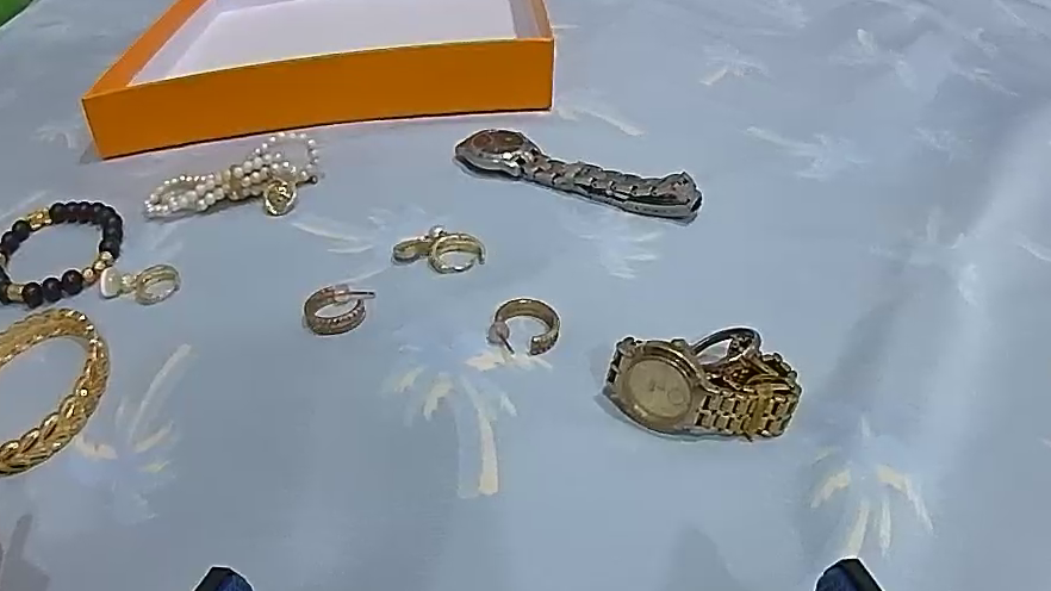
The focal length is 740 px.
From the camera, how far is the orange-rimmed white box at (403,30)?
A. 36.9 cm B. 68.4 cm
A
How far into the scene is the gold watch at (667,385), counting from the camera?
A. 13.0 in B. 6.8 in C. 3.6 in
B
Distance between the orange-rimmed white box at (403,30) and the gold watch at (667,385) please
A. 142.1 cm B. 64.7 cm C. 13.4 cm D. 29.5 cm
D
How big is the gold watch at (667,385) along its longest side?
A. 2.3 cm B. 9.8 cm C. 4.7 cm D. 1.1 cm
C
